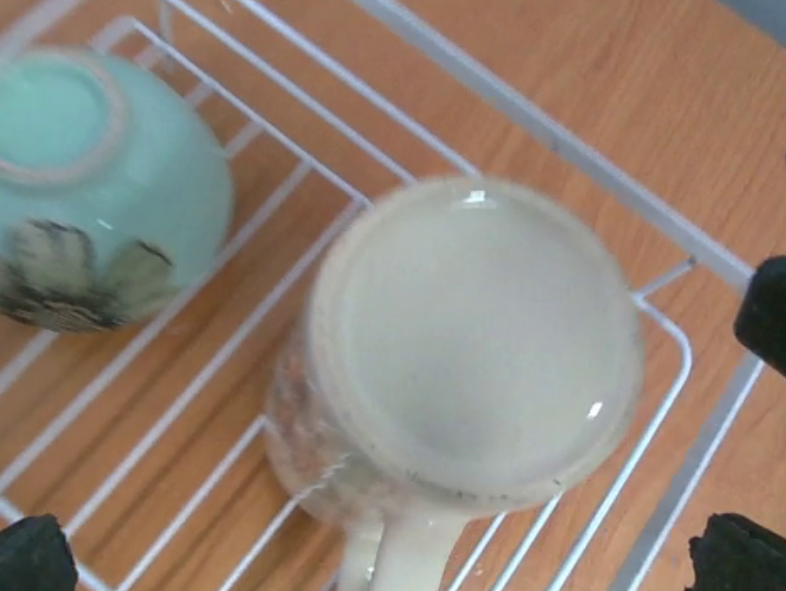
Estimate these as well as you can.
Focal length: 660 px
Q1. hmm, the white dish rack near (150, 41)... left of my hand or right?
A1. left

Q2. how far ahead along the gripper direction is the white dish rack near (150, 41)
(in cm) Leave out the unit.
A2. 29.6

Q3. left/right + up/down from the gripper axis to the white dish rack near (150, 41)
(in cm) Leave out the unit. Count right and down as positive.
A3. [-11.8, -5.8]

